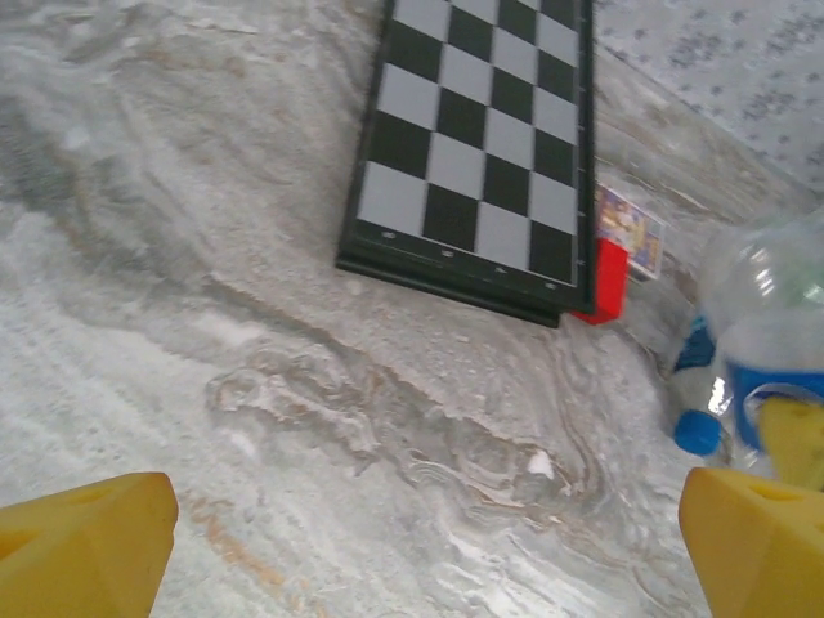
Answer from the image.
Tell me how far the end effector's fingertips are from the small red block seen at (x=603, y=276). I'd put it at 329 millimetres.
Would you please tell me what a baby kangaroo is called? A joey.
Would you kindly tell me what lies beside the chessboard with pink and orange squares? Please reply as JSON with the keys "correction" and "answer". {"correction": "The board's squares are black and white, not pink and orange.", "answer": "A small red block-like object and a colourful printed item lie beside it."}
How should I move, left or right, to get my gripper in line with the point seen at (x=760, y=322)? My answer: right.
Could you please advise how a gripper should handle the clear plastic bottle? Grip it gently to avoid crushing it.
Could you tell me how far to the left or right the picture card seen at (x=631, y=231) is from the fingers? For the picture card seen at (x=631, y=231): 176 millimetres to the right.
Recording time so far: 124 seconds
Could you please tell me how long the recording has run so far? The recording has run for 124 seconds so far.
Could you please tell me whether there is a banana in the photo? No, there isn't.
